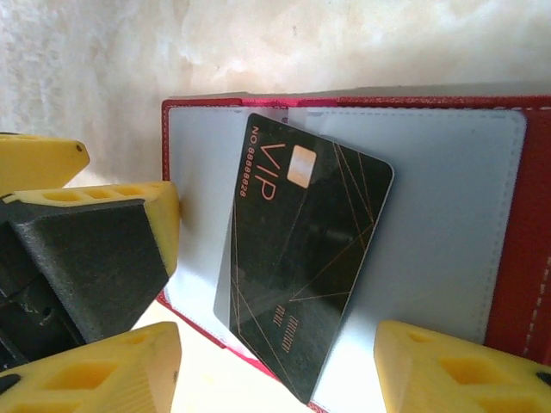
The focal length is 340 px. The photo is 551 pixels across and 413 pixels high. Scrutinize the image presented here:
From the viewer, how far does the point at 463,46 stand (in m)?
0.077

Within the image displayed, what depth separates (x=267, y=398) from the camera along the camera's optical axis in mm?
139

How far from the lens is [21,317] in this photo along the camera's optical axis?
0.098m

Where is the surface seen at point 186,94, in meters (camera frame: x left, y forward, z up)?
(0.040, 0.153, 0.053)

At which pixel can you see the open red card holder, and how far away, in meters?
(516, 241), 0.073 meters

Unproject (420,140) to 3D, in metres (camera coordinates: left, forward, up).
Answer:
(-0.037, 0.085, 0.018)

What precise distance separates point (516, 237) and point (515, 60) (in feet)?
0.125

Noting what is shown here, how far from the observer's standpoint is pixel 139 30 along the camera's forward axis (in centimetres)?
17.4

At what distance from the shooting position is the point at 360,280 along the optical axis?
0.099 m

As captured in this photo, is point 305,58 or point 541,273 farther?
point 305,58

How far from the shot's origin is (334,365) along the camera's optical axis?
0.360ft

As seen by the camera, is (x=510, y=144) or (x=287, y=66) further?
(x=287, y=66)

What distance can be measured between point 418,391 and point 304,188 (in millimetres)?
62

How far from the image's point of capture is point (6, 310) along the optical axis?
0.312 ft

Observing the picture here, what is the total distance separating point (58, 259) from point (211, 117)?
0.076 meters

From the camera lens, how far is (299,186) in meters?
0.108

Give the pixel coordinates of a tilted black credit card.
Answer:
(301,258)

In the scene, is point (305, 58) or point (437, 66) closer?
point (437, 66)

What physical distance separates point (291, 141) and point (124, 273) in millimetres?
72
